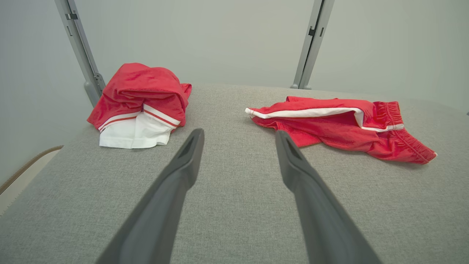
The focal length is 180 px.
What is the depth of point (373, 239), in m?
0.216
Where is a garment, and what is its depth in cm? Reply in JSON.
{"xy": [355, 125], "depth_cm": 30.1}
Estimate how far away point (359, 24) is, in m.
0.729
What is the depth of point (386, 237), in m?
0.217
